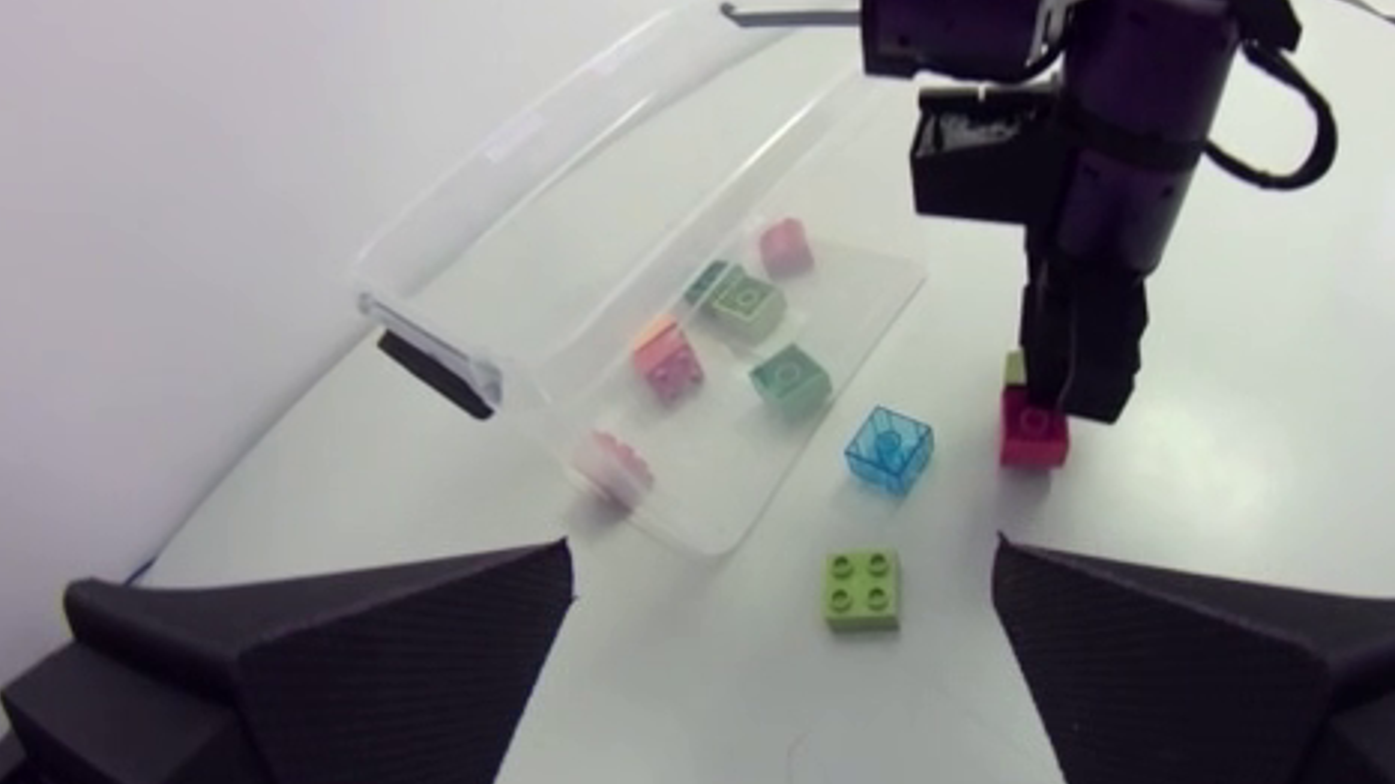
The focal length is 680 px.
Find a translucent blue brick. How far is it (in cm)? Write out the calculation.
Position in the image: (890, 447)
Edge pixels: (857, 433), (924, 467)
Size in pixels = sqrt((924 - 857)^2 + (467 - 433)^2) = 75 px
True size ≈ 3.8 cm
Distance = focal length * true size / size in pixels = 680 * 3.8 / 75 = 34.5 cm
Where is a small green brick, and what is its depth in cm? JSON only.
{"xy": [863, 570], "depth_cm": 28.8}
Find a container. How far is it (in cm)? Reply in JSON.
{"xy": [579, 273], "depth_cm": 40.7}
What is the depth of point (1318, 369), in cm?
29.5
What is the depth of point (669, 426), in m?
0.27
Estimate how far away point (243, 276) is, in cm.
47.5
